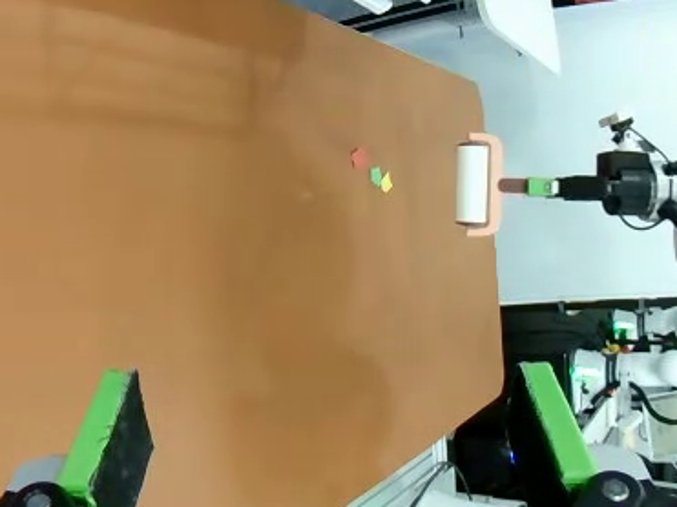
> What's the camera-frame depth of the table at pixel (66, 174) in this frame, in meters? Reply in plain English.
Along the camera's viewing axis, the table at pixel (66, 174) is 0.468 meters out.
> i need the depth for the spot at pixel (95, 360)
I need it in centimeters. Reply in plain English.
The distance between the lens and the spot at pixel (95, 360) is 48.0 centimeters.
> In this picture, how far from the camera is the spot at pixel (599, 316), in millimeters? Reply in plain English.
The spot at pixel (599, 316) has a depth from the camera of 2166 millimeters.
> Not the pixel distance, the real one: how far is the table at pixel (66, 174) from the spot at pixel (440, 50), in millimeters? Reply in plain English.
The distance from the table at pixel (66, 174) to the spot at pixel (440, 50) is 1790 millimeters.
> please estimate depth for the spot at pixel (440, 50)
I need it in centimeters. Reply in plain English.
The distance between the lens and the spot at pixel (440, 50) is 206.5 centimeters.
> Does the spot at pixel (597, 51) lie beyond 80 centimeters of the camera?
yes
